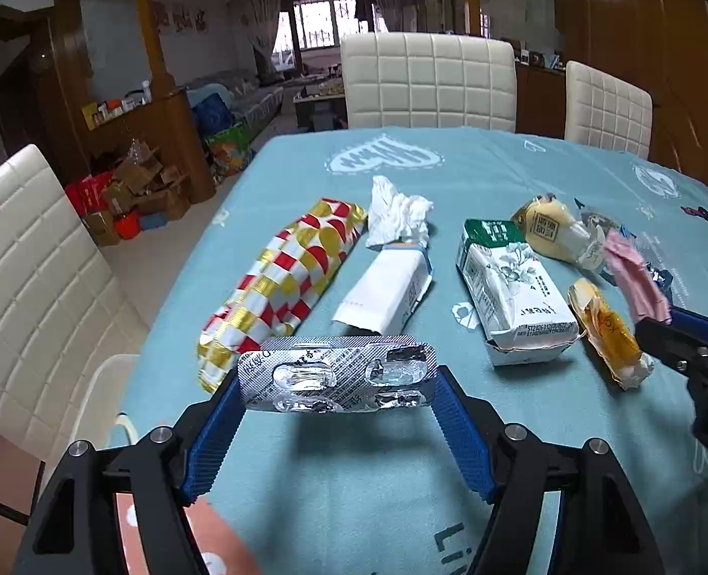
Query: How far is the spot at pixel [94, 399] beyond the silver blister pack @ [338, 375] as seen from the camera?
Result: 21.6 centimetres
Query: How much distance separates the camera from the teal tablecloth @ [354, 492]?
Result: 13.0 centimetres
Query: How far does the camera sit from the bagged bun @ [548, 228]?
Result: 22.8 centimetres
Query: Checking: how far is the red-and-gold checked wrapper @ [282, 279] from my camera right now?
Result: 19.1 centimetres
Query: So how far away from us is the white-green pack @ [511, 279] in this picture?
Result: 18.0 centimetres
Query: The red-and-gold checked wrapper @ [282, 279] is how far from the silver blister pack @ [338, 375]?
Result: 9.8 centimetres
